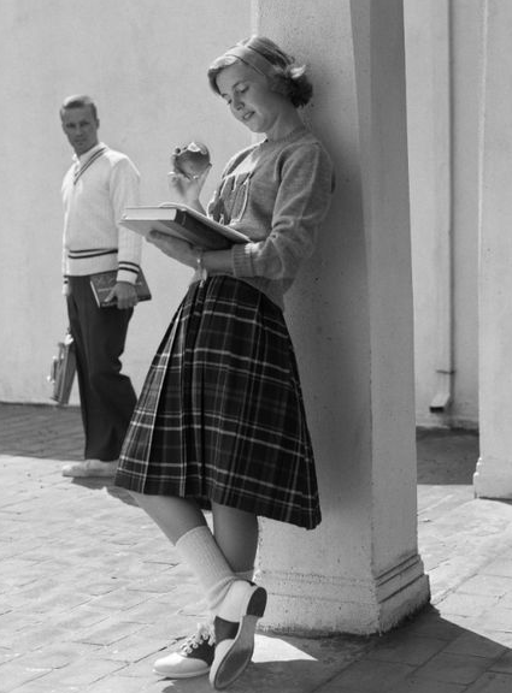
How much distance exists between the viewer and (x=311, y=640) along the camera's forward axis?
4646 mm

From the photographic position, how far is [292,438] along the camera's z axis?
4.26 meters

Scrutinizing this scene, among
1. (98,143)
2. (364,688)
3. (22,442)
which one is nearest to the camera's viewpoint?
(364,688)

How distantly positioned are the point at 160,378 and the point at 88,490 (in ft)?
10.5

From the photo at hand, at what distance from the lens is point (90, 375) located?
24.8 ft

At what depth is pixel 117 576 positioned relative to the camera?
558cm

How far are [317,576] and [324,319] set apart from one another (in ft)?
2.84

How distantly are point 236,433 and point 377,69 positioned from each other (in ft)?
4.46

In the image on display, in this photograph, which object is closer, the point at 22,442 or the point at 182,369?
the point at 182,369

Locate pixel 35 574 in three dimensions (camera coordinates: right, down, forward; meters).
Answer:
(-0.88, 0.91, 5.63)

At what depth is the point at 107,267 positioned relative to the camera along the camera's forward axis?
24.4 ft

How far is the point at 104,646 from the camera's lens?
15.2 ft

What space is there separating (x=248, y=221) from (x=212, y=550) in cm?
101

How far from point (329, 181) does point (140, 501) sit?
45.1 inches

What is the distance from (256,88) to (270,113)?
101mm

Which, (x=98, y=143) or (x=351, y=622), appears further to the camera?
(x=98, y=143)

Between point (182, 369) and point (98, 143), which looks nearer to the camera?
point (182, 369)

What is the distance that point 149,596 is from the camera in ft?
17.3

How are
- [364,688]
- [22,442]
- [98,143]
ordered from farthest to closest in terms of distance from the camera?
1. [22,442]
2. [98,143]
3. [364,688]

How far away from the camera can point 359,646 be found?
14.9 feet

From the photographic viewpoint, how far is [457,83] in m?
8.78

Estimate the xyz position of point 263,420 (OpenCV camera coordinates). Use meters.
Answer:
(0.02, 0.22, 4.21)

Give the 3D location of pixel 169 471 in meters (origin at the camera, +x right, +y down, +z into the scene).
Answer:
(-0.26, 0.38, 4.24)
